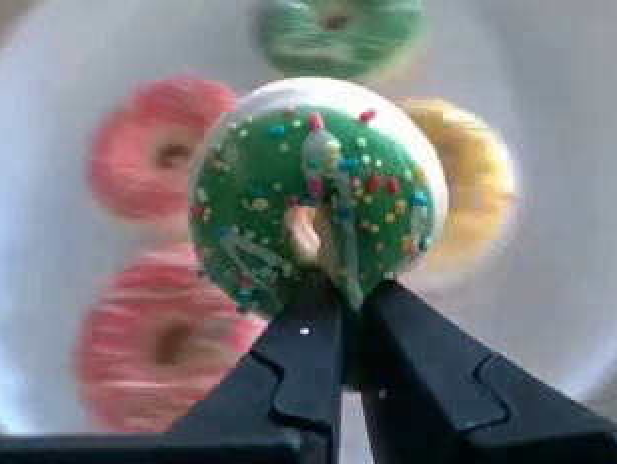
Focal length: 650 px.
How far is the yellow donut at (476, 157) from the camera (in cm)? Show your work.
Real size ≈ 3.7 cm
Edges: (454, 106), (475, 259)
Size in pixels = √((475 - 454)² + (259 - 106)²) = 154 px
Distance = focal length · real size / size in pixels = 650 · 3.7 / 154 = 15.6 cm
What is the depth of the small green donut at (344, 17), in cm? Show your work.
Real size ≈ 4.7 cm
Edges: (262, 17), (424, 17)
Size in pixels = 424 - 262 = 162 px
Distance = focal length · real size / size in pixels = 650 · 4.7 / 162 = 18.9 cm
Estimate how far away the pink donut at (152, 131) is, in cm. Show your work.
Real size ≈ 4.3 cm
Edges: (124, 217), (182, 76)
Size in pixels = √((182 - 124)² + (217 - 76)²) = 152 px
Distance = focal length · real size / size in pixels = 650 · 4.3 / 152 = 18.4 cm
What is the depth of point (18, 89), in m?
0.20
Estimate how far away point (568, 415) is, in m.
0.06
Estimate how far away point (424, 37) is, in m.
0.19
